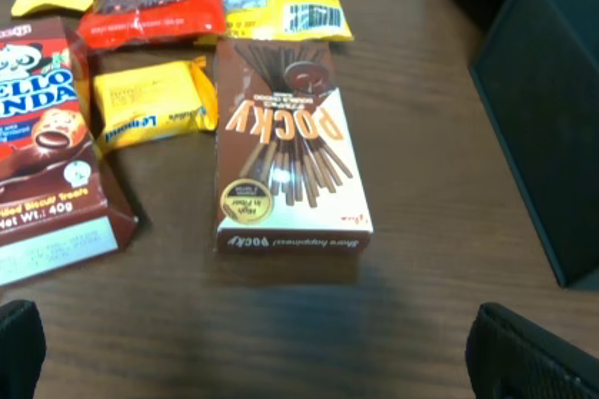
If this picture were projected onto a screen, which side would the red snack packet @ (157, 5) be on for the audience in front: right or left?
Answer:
left
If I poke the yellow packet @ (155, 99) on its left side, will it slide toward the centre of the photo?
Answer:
yes
